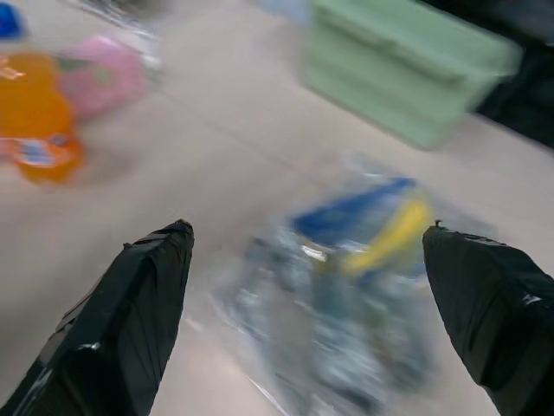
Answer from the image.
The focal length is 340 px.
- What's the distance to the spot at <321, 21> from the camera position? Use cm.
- 45.0 cm
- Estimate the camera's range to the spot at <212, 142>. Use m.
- 0.438 m
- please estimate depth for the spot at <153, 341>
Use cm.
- 7.0 cm
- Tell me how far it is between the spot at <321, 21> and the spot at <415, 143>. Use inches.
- 8.4 in
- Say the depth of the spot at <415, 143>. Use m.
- 0.490 m
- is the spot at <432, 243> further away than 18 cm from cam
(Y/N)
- N
